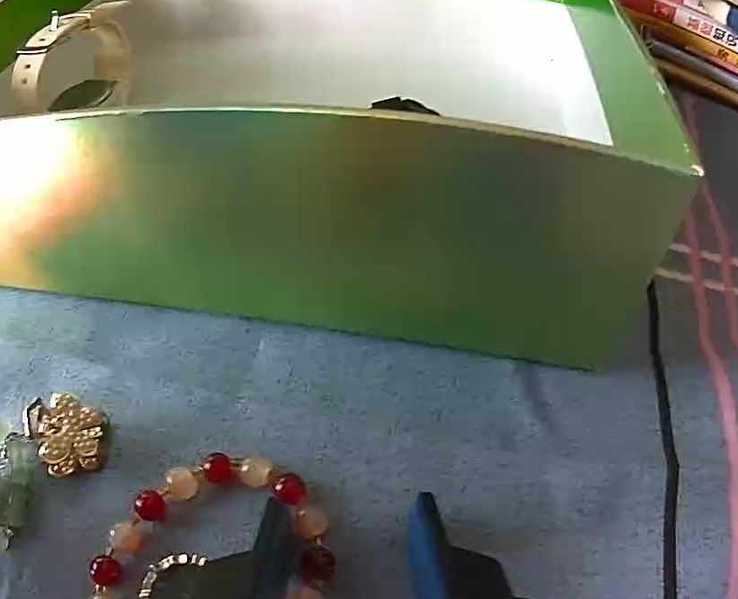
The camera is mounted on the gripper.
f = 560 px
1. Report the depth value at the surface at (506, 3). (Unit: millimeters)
It's about 254 mm away.
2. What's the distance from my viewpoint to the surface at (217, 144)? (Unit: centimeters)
Its depth is about 11.2 cm.
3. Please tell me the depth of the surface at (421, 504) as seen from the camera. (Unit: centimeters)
I'd say 11.3 cm.
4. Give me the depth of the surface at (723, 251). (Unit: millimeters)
The surface at (723, 251) sits about 185 mm away.
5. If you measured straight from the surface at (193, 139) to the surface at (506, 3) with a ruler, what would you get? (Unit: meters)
Around 0.216 m.
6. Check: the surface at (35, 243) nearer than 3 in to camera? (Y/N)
N
